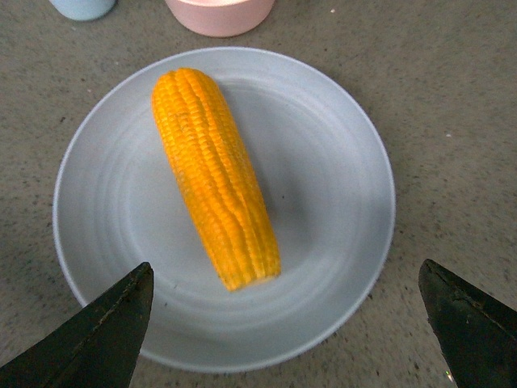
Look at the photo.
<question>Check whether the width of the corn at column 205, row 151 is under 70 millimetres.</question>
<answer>Yes.</answer>
